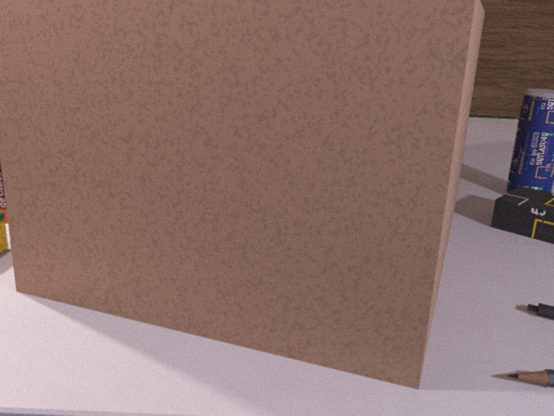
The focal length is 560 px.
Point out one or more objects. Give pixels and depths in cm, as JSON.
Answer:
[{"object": "can", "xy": [534, 143], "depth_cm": 67.6}, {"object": "plug", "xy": [543, 310], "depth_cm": 41.7}]

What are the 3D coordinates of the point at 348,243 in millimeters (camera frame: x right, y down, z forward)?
(41, 21, 320)

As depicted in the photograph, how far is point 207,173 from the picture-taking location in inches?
13.31

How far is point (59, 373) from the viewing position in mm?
332

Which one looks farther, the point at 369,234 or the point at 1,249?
the point at 1,249

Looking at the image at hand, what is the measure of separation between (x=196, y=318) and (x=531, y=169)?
49.5 centimetres

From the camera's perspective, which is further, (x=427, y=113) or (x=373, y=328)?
(x=373, y=328)

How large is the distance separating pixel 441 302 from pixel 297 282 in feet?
0.507

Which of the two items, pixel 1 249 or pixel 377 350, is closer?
pixel 377 350

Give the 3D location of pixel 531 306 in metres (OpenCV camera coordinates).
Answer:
(0.193, 0.075, 0.426)

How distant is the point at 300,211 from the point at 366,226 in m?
0.039

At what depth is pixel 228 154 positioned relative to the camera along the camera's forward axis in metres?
0.329

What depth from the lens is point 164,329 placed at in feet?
1.254

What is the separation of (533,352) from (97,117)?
1.066 ft

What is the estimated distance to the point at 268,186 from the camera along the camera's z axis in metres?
0.326

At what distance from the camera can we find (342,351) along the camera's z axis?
34.2 cm

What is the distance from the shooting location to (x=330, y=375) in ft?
1.118

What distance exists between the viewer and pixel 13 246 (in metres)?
0.412
